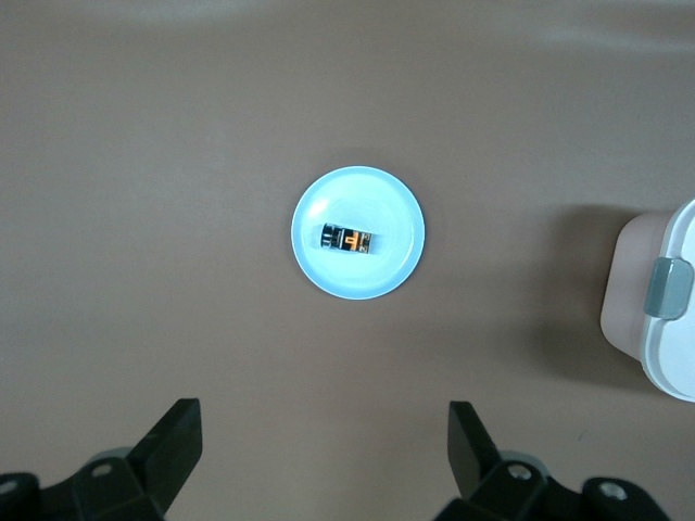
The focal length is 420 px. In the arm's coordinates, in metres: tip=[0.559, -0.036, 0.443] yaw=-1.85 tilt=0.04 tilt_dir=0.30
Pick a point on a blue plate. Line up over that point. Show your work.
Blue plate: at (364, 282)
Going straight down, the gripper lands at: (351, 293)
Offset right in the picture ~ 0.018 m
Offset up in the picture ~ 0.014 m
Picture right, in the arm's axes = (cos(yaw), sin(yaw)) = (cos(-1.85), sin(-1.85)) = (-0.276, -0.961)
Picture up, in the arm's axes = (-sin(yaw), cos(yaw)) = (0.961, -0.276)
Move = offset right * picture right + offset up * picture up = 0.018 * (-0.276, -0.961) + 0.014 * (0.961, -0.276) = (0.008, -0.021) m
Goal = tip + move = (0.559, -0.036) + (0.008, -0.021) = (0.567, -0.057) m
Length of the move = sqrt(0.008**2 + (-0.021)**2) = 0.022 m
Lined up to begin with (within 0.02 m)? 0.022 >= 0.02, so no
